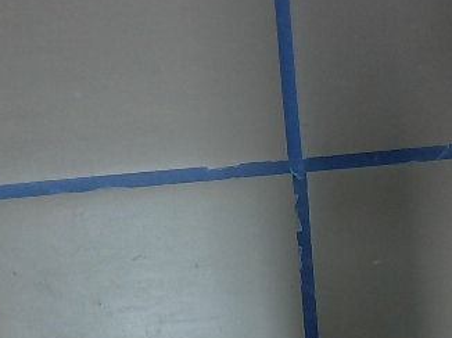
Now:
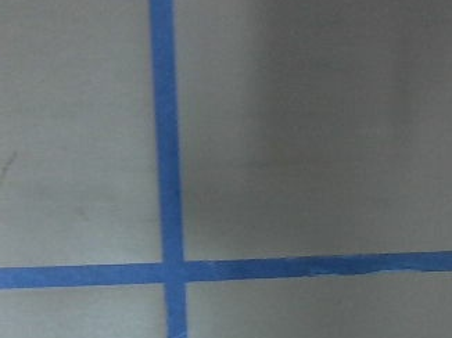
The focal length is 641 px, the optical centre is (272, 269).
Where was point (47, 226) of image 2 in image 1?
out of view
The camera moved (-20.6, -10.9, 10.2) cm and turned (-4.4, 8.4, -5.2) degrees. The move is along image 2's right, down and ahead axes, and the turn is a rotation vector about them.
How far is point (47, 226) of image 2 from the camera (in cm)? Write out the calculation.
Match in image 1: out of view, so can't triangulate
Depth ~ 29.0 cm
